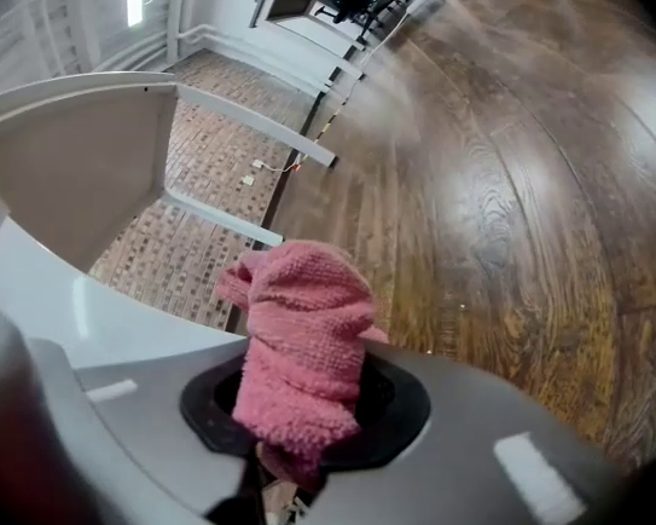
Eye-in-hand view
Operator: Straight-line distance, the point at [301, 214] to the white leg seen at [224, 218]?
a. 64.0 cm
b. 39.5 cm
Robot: b. 39.5 cm
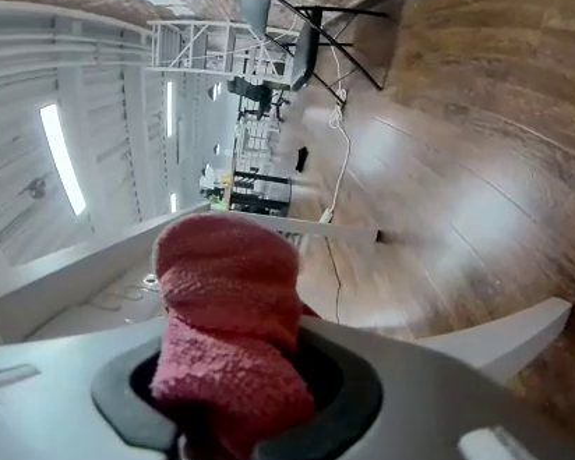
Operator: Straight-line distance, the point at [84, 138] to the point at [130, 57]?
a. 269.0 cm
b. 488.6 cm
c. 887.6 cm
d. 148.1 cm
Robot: d. 148.1 cm
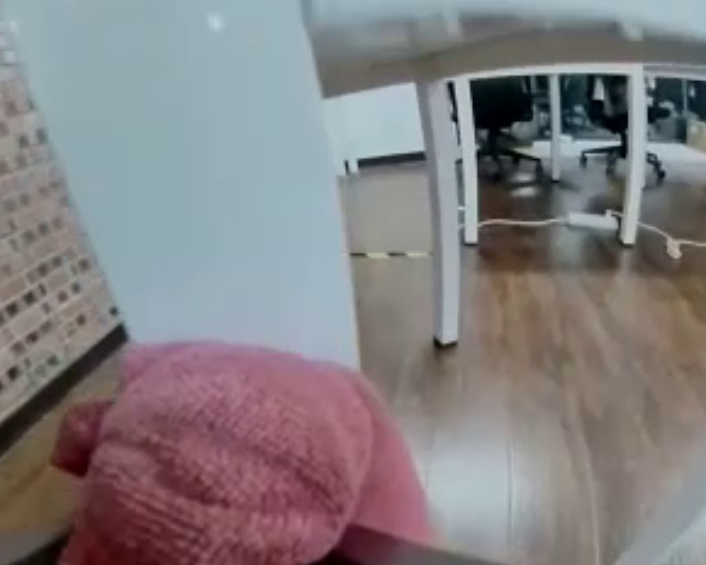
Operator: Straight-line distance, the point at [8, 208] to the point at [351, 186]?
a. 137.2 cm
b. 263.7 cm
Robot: b. 263.7 cm
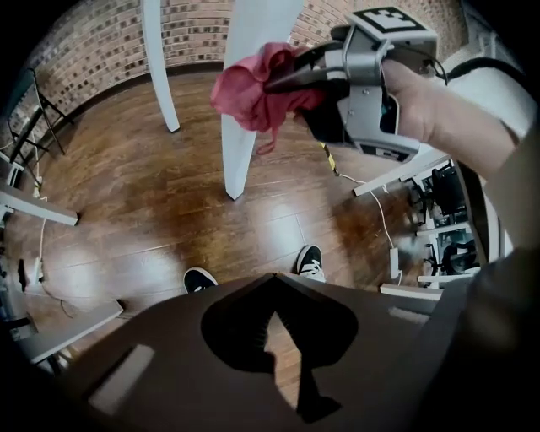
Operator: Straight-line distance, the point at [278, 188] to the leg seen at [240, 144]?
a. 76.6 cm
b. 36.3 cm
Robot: b. 36.3 cm
